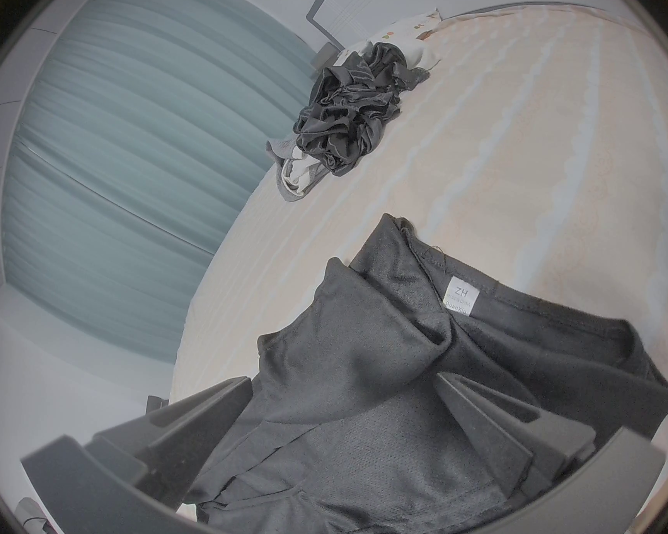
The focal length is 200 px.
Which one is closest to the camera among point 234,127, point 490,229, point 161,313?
point 490,229

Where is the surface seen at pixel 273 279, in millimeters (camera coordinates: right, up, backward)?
(-97, -19, -315)

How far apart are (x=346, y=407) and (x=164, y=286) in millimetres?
1987

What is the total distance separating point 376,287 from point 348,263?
0.05 meters

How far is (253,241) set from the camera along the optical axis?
517 millimetres

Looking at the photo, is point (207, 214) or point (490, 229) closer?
point (490, 229)

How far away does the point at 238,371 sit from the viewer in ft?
0.91

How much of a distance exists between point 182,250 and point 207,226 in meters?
0.29

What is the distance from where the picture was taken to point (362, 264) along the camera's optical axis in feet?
0.58

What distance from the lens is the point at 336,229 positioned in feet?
0.81

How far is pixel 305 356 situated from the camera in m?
0.18

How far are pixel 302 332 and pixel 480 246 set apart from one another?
176 mm

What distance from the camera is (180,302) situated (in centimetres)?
156.6

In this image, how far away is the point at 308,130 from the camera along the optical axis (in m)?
0.26

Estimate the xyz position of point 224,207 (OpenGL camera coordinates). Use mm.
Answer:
(-826, 457, -1383)

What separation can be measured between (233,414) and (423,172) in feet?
0.78

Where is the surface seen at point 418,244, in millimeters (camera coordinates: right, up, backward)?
(65, 17, -145)

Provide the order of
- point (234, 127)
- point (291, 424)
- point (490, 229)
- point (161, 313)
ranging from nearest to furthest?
point (490, 229), point (291, 424), point (234, 127), point (161, 313)

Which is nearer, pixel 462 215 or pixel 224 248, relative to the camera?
pixel 462 215

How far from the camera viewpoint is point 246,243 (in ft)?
1.88

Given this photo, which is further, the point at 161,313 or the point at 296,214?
the point at 161,313

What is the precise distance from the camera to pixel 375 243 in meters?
0.17

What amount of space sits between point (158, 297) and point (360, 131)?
81.19 inches
